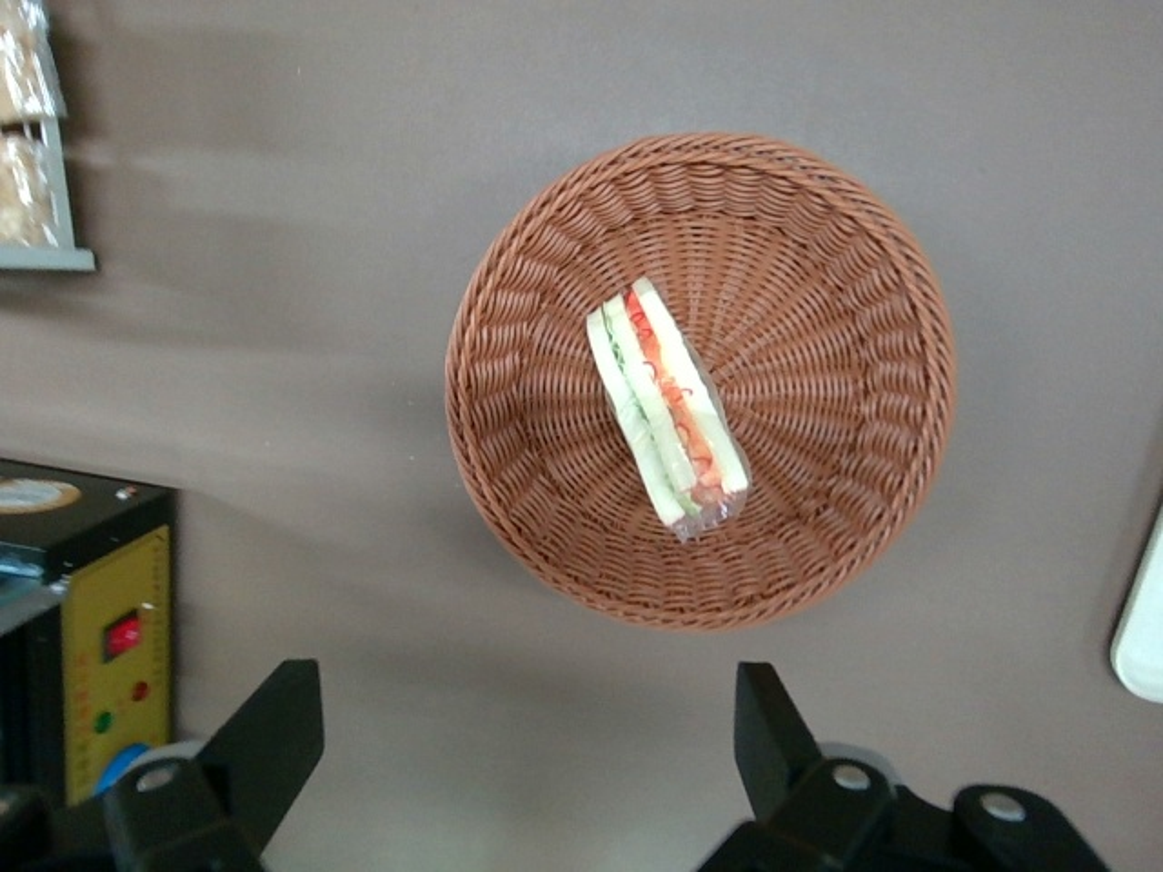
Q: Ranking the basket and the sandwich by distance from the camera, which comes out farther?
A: basket
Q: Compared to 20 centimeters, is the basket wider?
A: Yes.
